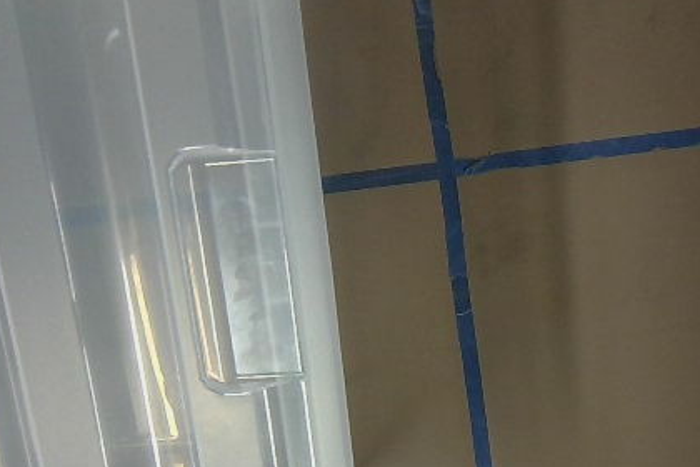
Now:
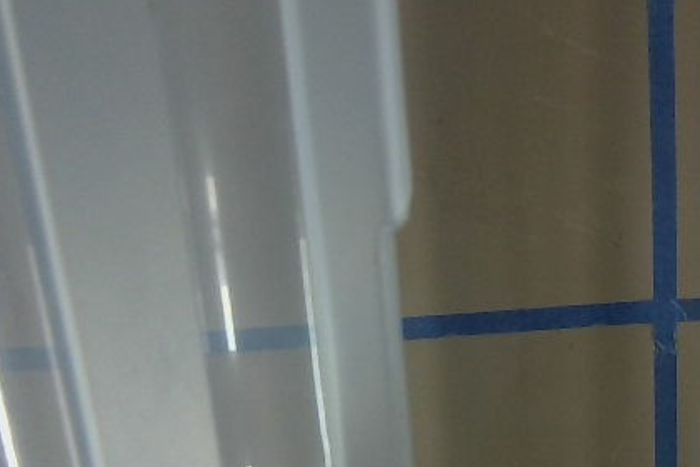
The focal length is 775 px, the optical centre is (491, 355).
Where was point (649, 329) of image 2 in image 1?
out of view
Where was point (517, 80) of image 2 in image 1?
out of view
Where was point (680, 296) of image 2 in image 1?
out of view
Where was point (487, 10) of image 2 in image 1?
out of view
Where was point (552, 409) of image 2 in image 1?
out of view
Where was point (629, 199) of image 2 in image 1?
out of view
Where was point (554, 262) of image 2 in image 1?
out of view
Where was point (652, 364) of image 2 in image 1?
out of view
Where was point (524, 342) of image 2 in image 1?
out of view
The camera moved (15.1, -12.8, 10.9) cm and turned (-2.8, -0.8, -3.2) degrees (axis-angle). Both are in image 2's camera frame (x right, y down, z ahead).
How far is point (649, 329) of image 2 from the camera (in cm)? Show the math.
Same point in image 1: out of view, so can't triangulate
Depth by eye ≈ 33.0 cm
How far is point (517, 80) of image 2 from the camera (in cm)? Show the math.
Same point in image 1: out of view, so can't triangulate
Depth by eye ≈ 30.1 cm
